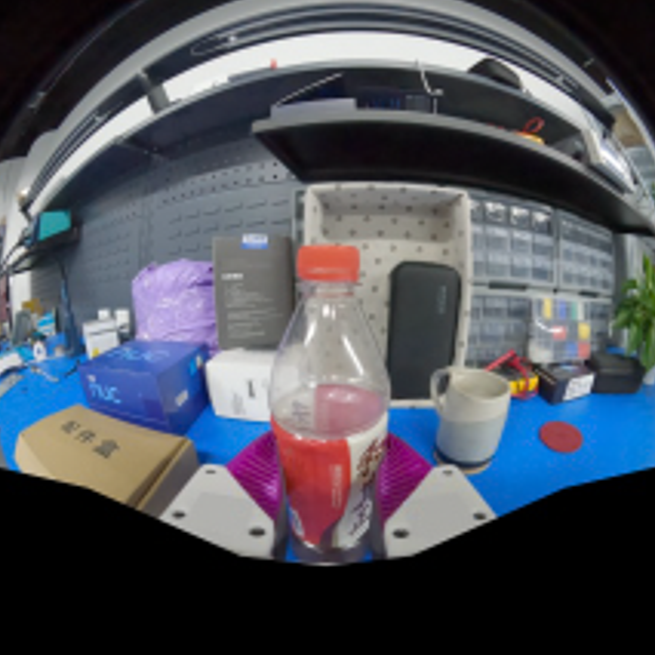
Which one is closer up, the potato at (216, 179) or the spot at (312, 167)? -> I can't tell, because I don't see any potato.
Locate a white box and estimate the distance from the camera (cm). -> (244, 382), 37.2 centimeters
is the spot at (142, 250) further away than 100 centimeters from cam
(Y/N) -> N
Can you tell me whether the blue-purple packet at (142, 382) or the spot at (542, 401) is closer to the camera? -> The blue-purple packet at (142, 382) and the spot at (542, 401) differ in depth, and the closer of them is the blue-purple packet at (142, 382).
